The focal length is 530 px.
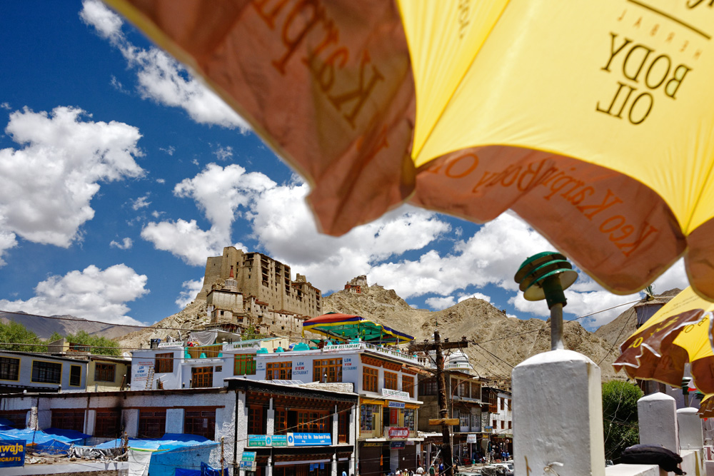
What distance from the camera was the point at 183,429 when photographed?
2645 cm

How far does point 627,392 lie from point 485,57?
1820 inches

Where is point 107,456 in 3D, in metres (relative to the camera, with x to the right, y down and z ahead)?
(-10.93, 9.57, 23.30)

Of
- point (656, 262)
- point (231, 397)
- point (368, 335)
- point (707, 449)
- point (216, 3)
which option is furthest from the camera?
point (368, 335)

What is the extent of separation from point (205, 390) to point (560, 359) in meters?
24.9

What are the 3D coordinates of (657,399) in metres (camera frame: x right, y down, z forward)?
(4.56, 2.46, 8.07)

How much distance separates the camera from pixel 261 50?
63.7 inches

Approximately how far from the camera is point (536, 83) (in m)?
2.17

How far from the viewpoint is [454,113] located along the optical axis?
2.04 metres

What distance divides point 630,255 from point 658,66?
57.5 inches

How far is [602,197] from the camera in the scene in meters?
3.32

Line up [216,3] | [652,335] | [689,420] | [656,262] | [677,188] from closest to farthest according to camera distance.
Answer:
[216,3], [677,188], [656,262], [652,335], [689,420]

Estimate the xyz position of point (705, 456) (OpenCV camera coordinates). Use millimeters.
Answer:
(6500, 4080, 9938)

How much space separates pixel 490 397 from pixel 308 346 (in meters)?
29.0

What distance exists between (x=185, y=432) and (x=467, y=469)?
21.9 meters

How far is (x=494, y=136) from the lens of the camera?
2.03 meters

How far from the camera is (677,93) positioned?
2.70 metres

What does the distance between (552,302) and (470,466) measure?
151 ft

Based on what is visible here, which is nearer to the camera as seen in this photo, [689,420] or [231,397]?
[689,420]

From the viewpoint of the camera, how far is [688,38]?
2.57 meters

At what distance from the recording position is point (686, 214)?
9.89 feet

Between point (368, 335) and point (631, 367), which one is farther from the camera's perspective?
point (368, 335)

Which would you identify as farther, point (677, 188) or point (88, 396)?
point (88, 396)
